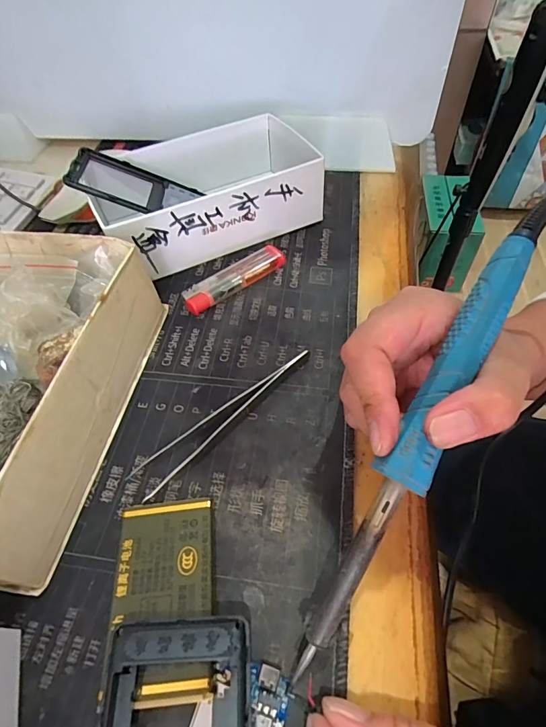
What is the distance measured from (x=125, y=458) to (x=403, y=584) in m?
0.159

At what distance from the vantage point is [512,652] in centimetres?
39.4

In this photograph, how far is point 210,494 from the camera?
0.699 feet

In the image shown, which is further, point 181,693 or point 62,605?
point 62,605

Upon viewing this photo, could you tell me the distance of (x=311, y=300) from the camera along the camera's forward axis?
0.983 feet

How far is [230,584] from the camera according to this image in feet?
0.614

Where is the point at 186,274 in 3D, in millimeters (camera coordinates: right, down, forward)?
(-69, -71, 319)

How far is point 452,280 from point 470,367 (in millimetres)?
1272

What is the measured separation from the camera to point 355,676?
16.8cm

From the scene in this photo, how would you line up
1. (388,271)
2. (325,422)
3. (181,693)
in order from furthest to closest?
(388,271)
(325,422)
(181,693)

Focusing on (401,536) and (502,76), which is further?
(502,76)

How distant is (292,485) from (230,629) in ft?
0.241

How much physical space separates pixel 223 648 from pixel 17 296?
7.93 inches

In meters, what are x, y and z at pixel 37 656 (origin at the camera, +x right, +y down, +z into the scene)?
(-0.102, 0.127, 0.174)

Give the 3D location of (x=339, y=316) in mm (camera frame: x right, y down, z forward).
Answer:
(48, -34, 290)

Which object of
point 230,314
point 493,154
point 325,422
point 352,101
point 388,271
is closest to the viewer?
point 325,422

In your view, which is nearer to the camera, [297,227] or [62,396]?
[62,396]

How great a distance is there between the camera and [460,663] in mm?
406

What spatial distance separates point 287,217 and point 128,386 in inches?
7.34

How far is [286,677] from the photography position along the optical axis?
166mm

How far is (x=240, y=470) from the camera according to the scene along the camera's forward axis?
220mm

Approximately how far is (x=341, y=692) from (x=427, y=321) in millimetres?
159

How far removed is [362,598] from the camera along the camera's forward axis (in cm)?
18.5
